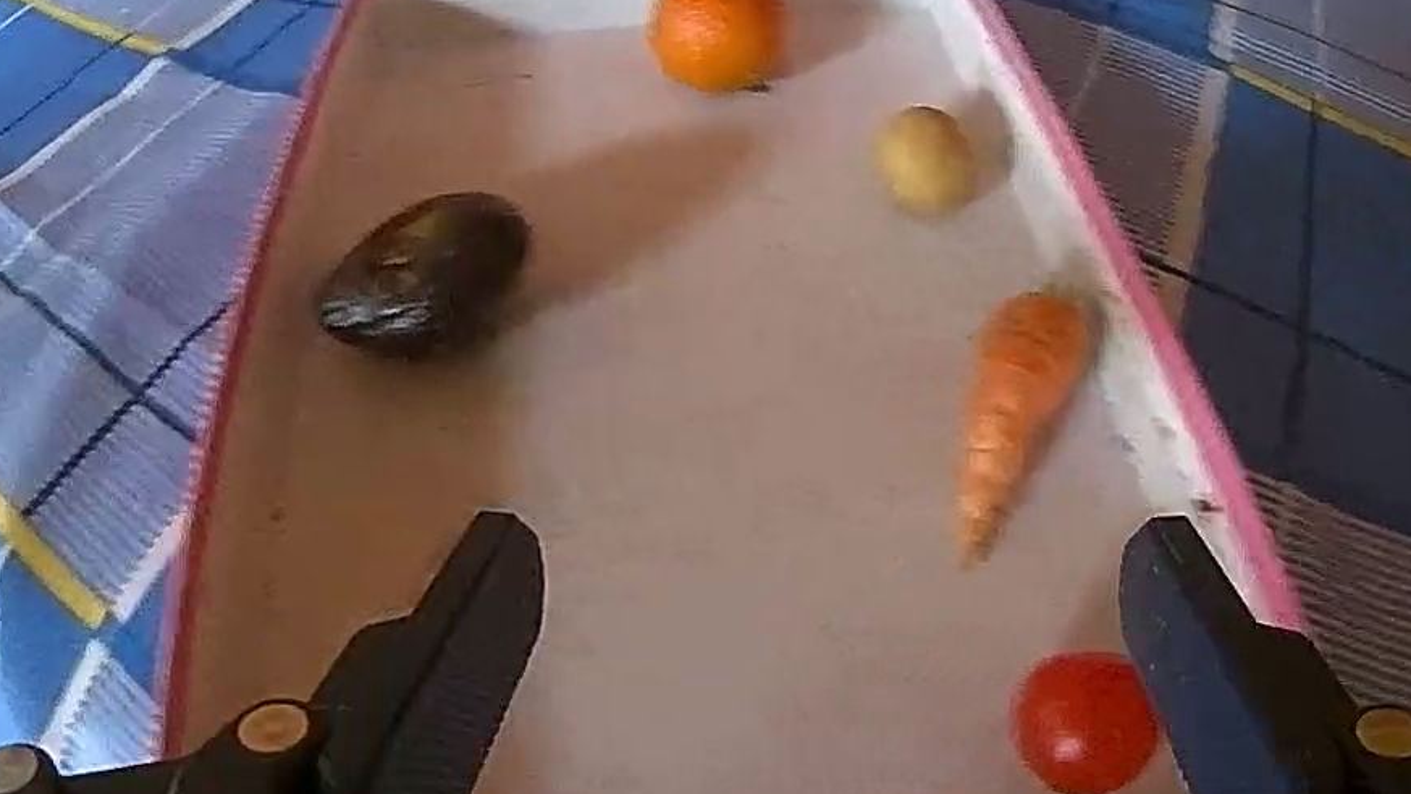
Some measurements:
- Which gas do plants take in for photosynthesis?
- Carbon dioxide
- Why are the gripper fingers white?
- They aren't white; the gripper fingers are black.
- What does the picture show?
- A black gripper is over a pink-edged tray holding several pieces of produce and a dark, shiny oval object.
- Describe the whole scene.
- A shallow tray with pink edges sits on a checked cloth in blue, white and other colours. Inside are an orange fruit, a small pale yellowish round item, a carrot, a round red item and a dark oval object. Two black gripper fingers reach in from the bottom of the view.
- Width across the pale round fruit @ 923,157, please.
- Around 24 mm.
